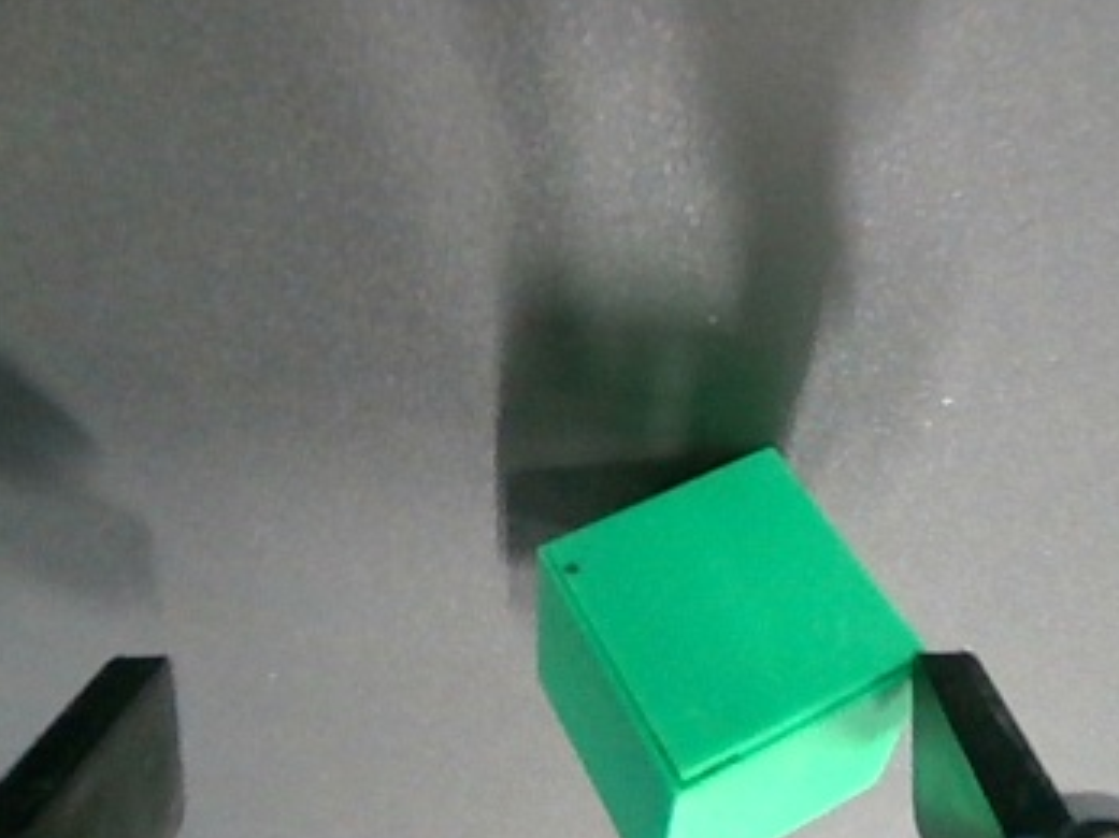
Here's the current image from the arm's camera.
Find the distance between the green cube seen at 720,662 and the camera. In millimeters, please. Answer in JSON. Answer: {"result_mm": 144}
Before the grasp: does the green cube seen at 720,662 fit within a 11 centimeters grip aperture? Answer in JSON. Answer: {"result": true}
